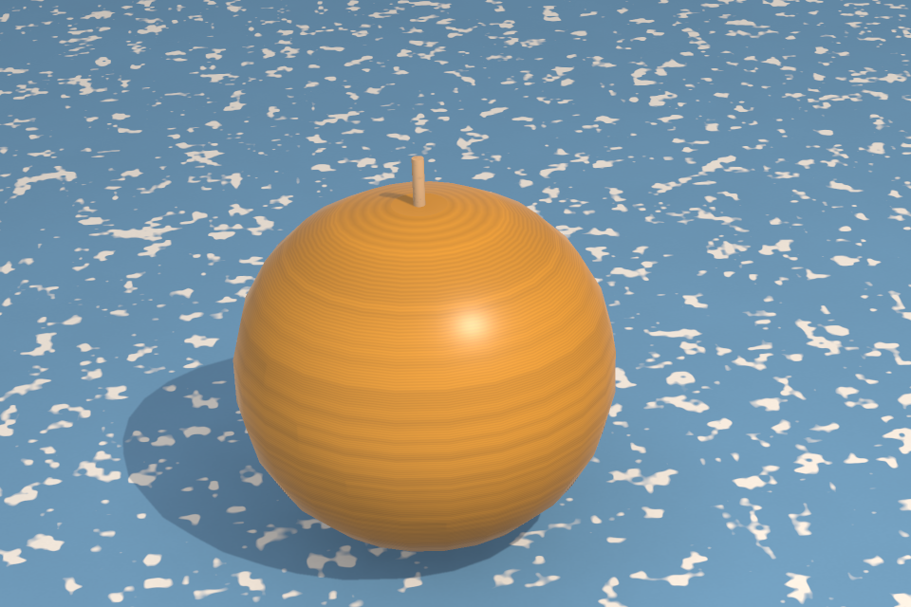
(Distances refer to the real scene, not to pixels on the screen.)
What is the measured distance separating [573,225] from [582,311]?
0.17m

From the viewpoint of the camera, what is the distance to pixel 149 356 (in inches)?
19.95

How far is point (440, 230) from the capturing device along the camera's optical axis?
0.40 meters

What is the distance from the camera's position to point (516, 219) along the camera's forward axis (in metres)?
0.41

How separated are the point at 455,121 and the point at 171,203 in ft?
0.34

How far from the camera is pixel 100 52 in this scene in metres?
0.71

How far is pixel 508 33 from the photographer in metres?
0.71

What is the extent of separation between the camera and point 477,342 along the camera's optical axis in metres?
0.39

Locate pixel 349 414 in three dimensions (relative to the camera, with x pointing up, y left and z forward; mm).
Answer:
(-22, 20, 386)

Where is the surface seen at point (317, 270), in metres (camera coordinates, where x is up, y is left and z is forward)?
(0.006, 0.027, 0.395)

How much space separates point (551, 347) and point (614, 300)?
0.14 meters

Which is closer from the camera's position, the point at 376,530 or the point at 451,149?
the point at 376,530

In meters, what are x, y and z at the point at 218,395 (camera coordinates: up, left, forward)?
(-0.023, 0.058, 0.488)

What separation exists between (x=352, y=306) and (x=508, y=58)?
0.32 meters

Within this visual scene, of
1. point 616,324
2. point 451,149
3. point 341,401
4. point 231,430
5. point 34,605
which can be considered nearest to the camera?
point 341,401

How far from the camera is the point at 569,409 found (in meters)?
0.40

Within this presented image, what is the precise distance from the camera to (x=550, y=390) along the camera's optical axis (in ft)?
1.29

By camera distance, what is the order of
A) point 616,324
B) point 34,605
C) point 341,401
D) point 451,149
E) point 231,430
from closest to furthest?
point 341,401 < point 34,605 < point 231,430 < point 616,324 < point 451,149

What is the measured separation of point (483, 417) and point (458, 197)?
0.165ft

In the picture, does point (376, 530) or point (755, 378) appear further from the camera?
point (755, 378)

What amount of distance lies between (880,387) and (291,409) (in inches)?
6.38

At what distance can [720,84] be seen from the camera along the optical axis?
0.67 meters

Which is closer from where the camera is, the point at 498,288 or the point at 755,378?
the point at 498,288
